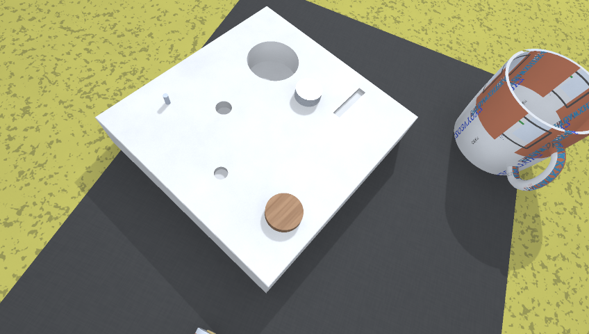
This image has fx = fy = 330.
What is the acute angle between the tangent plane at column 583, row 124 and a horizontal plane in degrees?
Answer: 90
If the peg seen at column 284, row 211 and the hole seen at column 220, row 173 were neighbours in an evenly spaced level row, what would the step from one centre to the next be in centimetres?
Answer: 6.1
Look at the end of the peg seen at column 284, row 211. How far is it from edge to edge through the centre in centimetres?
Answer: 3.0
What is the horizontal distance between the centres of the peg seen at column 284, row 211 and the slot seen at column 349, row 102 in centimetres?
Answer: 12.8
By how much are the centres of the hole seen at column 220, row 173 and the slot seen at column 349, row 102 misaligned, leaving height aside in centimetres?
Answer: 13.8
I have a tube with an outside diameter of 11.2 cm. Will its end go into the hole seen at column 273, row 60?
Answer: no
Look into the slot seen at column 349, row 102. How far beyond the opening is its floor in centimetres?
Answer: 0.4
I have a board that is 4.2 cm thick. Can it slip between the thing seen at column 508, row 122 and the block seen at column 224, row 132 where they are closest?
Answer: yes
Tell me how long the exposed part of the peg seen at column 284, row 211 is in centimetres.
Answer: 0.7
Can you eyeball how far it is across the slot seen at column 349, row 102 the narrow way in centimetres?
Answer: 0.8
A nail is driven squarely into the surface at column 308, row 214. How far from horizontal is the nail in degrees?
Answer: 90
